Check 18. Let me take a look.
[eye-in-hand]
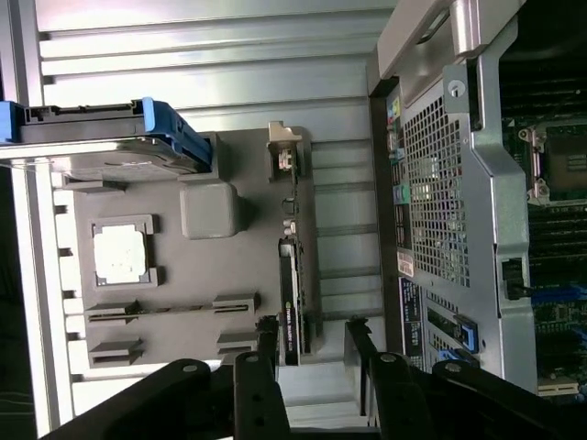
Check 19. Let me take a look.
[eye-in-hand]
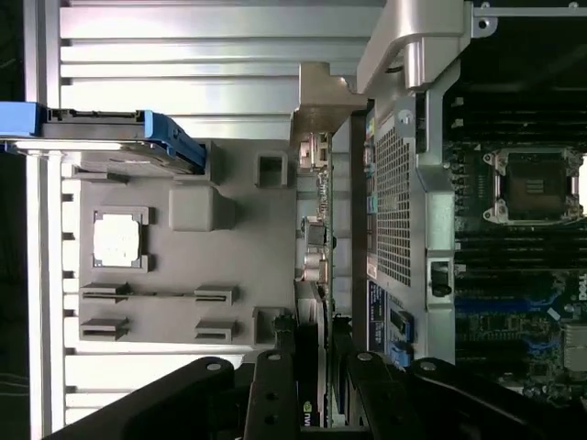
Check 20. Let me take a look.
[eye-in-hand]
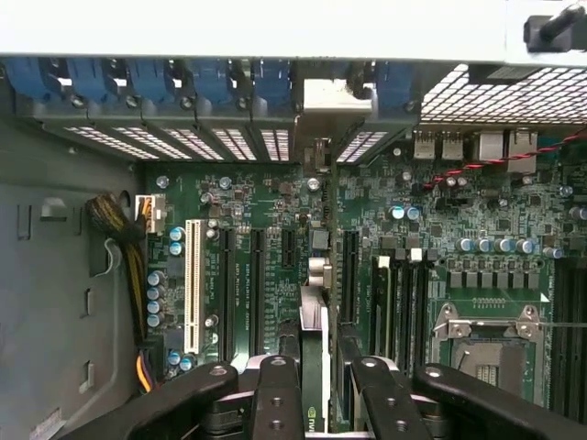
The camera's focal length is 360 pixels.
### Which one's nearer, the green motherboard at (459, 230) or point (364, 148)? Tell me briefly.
Point (364, 148) sits closer.

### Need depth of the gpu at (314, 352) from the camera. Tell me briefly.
Estimated at 13.2 centimeters.

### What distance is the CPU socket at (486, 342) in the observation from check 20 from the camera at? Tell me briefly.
Its depth is about 24.1 centimeters.

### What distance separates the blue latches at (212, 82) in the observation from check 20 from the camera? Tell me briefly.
Maybe 11.9 centimeters.

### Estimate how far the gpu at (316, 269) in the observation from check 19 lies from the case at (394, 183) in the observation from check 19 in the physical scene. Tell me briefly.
13.5 centimeters or so.

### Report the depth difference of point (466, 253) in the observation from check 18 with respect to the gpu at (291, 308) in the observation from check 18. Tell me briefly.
Estimated -5.9 centimeters.

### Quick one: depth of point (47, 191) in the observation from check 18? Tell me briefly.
Depth: 33.4 centimeters.

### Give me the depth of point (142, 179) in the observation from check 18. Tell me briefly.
Around 31.1 centimeters.

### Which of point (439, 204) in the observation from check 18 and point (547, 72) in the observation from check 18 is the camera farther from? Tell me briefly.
Point (547, 72) in the observation from check 18 sits farther back.

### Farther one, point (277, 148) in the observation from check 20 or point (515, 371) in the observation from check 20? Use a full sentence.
The farther one is point (515, 371) in the observation from check 20.

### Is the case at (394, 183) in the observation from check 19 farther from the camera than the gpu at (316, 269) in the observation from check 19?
Yes.

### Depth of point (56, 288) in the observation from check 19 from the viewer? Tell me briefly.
It's about 37.2 centimeters away.

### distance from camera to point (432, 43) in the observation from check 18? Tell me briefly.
25.9 centimeters.

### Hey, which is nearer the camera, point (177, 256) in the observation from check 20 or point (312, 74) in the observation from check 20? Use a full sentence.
Point (312, 74) in the observation from check 20 is closer to the camera.

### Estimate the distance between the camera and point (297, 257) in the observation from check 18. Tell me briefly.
That's 25.6 centimeters.

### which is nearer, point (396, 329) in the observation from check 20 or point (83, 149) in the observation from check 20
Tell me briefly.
That's point (83, 149) in the observation from check 20.

